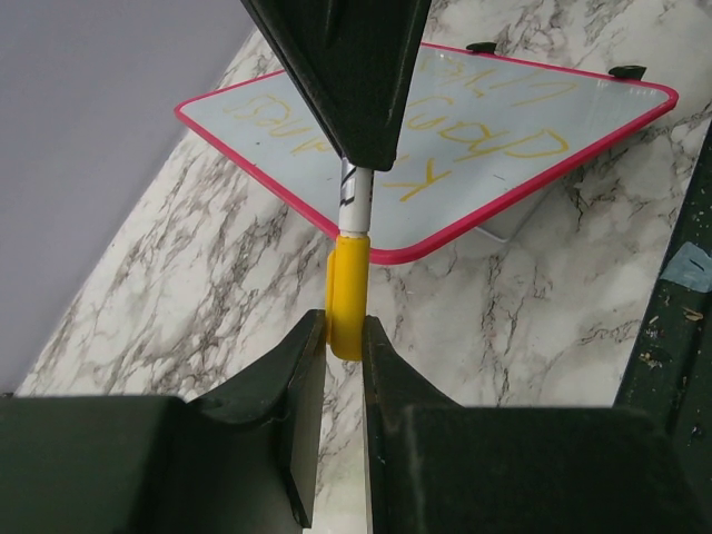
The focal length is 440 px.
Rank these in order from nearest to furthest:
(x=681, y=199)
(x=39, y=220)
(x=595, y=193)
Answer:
(x=681, y=199), (x=595, y=193), (x=39, y=220)

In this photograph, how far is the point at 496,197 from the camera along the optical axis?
0.771 feet

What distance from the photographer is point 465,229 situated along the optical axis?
222 mm

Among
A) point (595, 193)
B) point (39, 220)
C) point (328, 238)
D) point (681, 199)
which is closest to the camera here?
point (681, 199)

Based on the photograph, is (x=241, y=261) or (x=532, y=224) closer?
(x=532, y=224)

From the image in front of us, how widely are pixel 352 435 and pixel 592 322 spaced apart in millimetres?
204

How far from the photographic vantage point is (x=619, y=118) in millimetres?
289

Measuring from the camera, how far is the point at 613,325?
30.1cm

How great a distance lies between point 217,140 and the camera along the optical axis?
1.147 ft

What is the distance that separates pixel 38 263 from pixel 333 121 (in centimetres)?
69.5

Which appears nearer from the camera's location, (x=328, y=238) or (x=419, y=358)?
(x=419, y=358)

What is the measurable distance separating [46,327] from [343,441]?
561 mm

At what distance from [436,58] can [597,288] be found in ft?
0.920

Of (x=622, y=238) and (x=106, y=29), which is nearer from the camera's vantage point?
(x=622, y=238)

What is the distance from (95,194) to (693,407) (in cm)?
76.5

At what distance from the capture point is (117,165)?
68.4cm

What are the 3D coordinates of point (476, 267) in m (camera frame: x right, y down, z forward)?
(0.100, -0.004, 0.370)

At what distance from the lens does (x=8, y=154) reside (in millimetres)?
578

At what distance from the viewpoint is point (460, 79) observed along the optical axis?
38.5cm

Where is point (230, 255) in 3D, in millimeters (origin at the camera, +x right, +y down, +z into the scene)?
(-157, -21, 533)

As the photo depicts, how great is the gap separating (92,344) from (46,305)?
0.136 meters

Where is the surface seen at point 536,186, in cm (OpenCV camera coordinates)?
(9.9, -4.8, 24.2)

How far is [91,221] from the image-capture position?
676 millimetres
